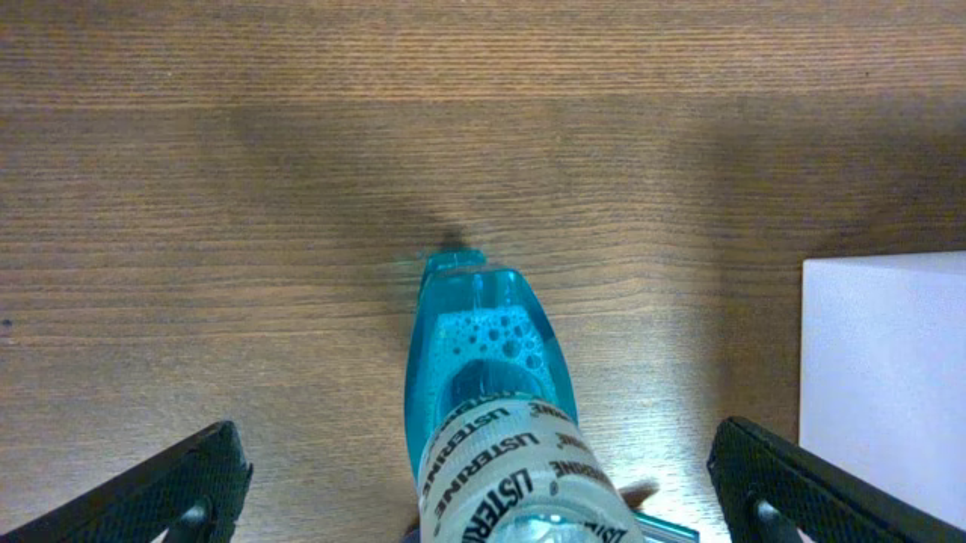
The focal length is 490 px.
How far left/right must the TCP travel to sit in line with the mouthwash bottle? Right 0.5 centimeters.
